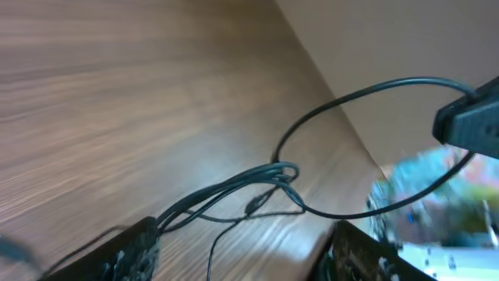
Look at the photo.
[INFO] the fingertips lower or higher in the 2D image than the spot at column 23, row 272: higher
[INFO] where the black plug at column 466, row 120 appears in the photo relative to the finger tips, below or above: above
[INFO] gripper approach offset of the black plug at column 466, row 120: 4.1 centimetres
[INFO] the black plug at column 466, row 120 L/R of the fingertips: right
